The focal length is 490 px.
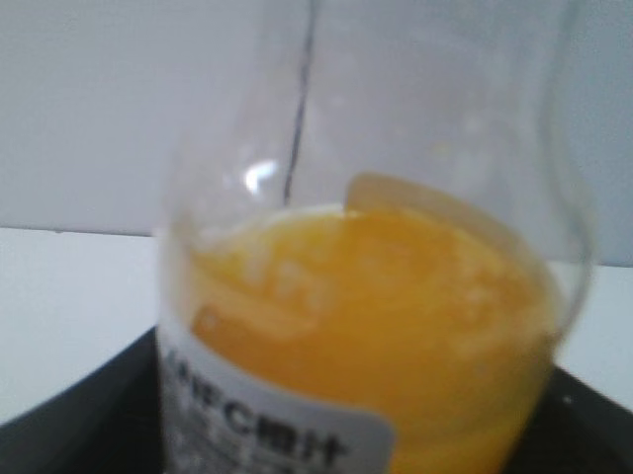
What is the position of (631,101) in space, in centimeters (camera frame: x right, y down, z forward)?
(15.7, -6.0, 24.5)

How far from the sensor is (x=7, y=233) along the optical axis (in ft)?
0.836

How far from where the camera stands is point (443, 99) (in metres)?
0.249

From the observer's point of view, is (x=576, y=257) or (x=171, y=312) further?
(x=576, y=257)

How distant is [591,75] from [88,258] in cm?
26.3

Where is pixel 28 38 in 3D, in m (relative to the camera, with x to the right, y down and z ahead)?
(-0.127, -0.081, 0.216)

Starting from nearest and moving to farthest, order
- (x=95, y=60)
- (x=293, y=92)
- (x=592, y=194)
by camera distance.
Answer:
(x=95, y=60)
(x=293, y=92)
(x=592, y=194)

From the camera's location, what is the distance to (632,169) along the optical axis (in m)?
0.264

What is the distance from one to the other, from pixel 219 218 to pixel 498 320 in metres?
0.159

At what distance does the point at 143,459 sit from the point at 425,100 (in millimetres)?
210

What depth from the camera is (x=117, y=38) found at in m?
0.218

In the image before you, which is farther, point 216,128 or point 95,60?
point 216,128

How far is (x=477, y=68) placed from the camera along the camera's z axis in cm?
23.4

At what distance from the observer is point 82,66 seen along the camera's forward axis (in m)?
0.224

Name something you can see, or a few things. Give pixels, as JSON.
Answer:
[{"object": "bottle", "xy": [376, 316]}]

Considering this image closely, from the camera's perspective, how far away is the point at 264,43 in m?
0.223

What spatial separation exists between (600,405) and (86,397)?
3.31 inches

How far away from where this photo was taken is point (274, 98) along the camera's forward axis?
0.809 ft
